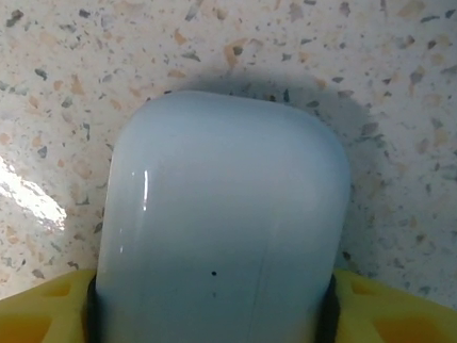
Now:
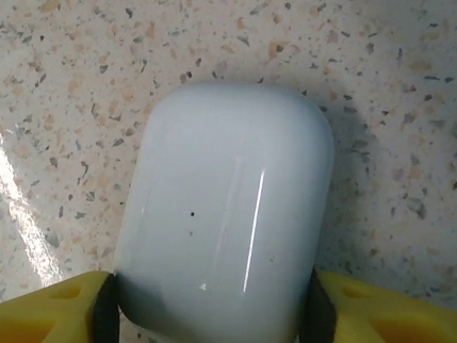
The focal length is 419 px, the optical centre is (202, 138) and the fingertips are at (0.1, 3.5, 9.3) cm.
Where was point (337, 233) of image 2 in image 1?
[374, 234]
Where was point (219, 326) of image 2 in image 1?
out of view
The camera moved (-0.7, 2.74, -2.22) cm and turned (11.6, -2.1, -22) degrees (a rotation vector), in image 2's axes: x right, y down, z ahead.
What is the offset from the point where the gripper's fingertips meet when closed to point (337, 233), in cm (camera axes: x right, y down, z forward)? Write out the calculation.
Match in image 1: (374, 234)
Lens distortion: small
Without the rotation = (374, 234) rotated by (-11.6, 2.1, 22) degrees = (337, 398)
Disparity in y = 398 - 233 = 165 px
Pixels from centre = 398 - 138 = 260 px
Depth = (focal length * move down - pixels from centre * move ahead) / disparity = (419 * 2.74 - 260 * (-2.22)) / 165 = (1148.06 - (-577.2)) / 165 = 1725.26 / 165 = 10.5 cm
Right of the camera = (x - centre x) * depth / focal length = (337 - 202) * 10.5 / 419 = 3.4 cm
Down from the camera = (y - centre y) * depth / focal length = (233 - 138) * 10.5 / 419 = 2.4 cm
Offset = (right, down, depth) - fingertips = (3.4, 2.4, 10.5) - (0.1, 3.5, 9.3) = (3.3, -1.1, 1.2) cm
Between the fingers? no
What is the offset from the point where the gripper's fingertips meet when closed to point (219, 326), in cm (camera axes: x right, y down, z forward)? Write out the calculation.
Match in image 1: out of view, so can't triangulate
Depth by eye ~ 8.2 cm
Right of the camera = (x - centre x) * depth / focal length = (219 - 202) * 8.2 / 419 = 0.3 cm
Down from the camera = (y - centre y) * depth / focal length = (326 - 138) * 8.2 / 419 = 3.7 cm
Offset = (right, down, depth) - fingertips = (0.3, 3.7, 8.2) - (0.1, 3.5, 9.3) = (0.2, 0.2, -1.1) cm
Between the fingers? yes
